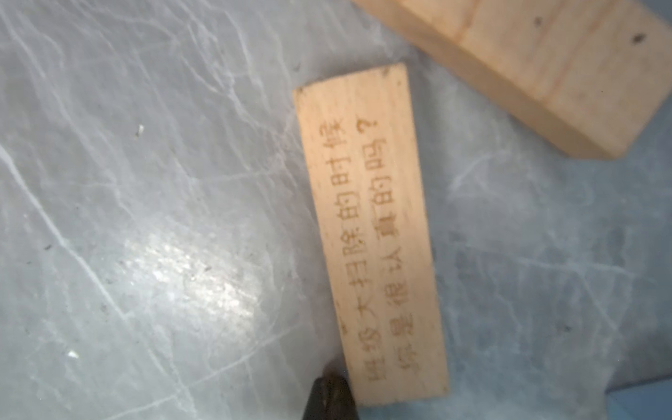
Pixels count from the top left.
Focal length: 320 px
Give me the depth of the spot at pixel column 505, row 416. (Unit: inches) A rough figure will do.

That's 4 inches.

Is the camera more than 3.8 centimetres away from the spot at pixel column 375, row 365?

Yes.

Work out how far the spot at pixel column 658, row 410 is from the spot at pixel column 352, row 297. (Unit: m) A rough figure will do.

About 0.09 metres, straight-line.

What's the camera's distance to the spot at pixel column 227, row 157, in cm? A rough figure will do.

It's roughly 9 centimetres from the lens.

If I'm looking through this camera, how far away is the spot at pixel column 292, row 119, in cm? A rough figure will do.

Its depth is about 8 centimetres.

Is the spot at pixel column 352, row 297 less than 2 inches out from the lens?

No.

